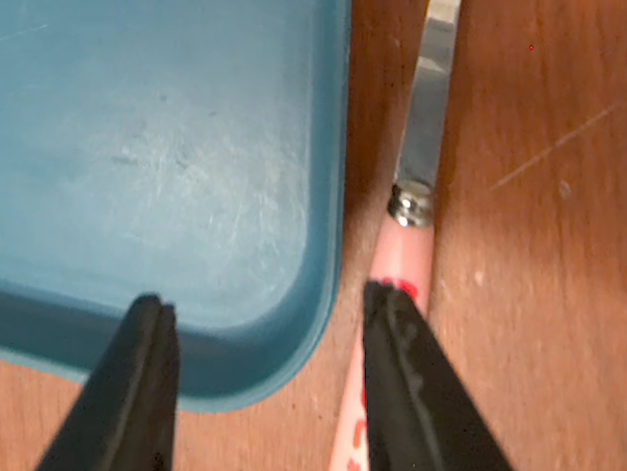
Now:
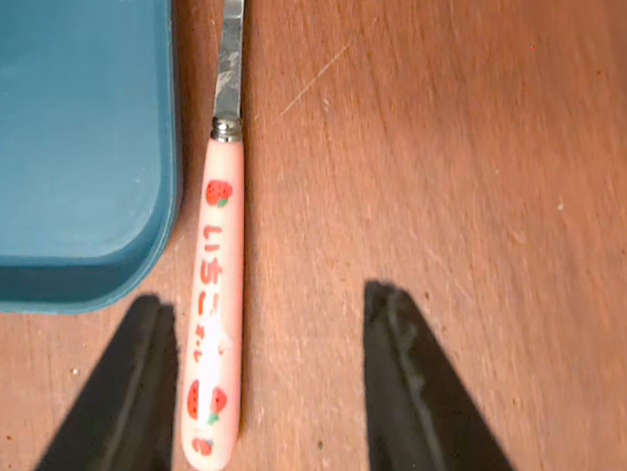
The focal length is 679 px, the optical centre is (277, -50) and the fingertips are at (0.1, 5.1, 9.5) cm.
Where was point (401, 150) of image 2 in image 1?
out of view
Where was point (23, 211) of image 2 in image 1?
[106, 247]
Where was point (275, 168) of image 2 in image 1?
[474, 261]
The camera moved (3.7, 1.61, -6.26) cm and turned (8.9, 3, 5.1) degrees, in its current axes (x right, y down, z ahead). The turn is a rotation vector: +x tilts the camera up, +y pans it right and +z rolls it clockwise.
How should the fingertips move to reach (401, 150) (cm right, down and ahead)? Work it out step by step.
Same point in image 1: out of view, so can't triangulate
Estimated depth ≈ 17.4 cm
Right of the camera ≈ 3.2 cm
Down from the camera ≈ 4.8 cm
From the fingertips = (right, down, depth) - fingertips = (3.2, 4.8, 17.4) - (0.1, 5.1, 9.5) = (3.1, -0.3, 7.9) cm
Would the fingertips close on that exact spot? no
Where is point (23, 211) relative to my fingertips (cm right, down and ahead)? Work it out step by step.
Same point in image 1: (106, 247)
Lens distortion: small
Without the rotation = (106, 247) rotated by (-8.9, -3, -5.1) degrees = (86, 406)
Parallax in y = 406 - 211 = 195 px
Pixels from centre = 406 - (-50) = 456 px
Depth = (focal length · move down - pixels from centre · move ahead) / parallax = (679 · 1.61 - 456 · (-6.26)) / 195 = (1093.19 - (-2854.56)) / 195 = 3947.75 / 195 = 20.2 cm
Right of the camera ≈ -7.6 cm
Down from the camera ≈ 7.2 cm
From the fingertips = (right, down, depth) - fingertips = (-7.6, 7.2, 20.2) - (0.1, 5.1, 9.5) = (-7.7, 2.1, 10.7) cm
Would the fingertips close on that exact spot? no
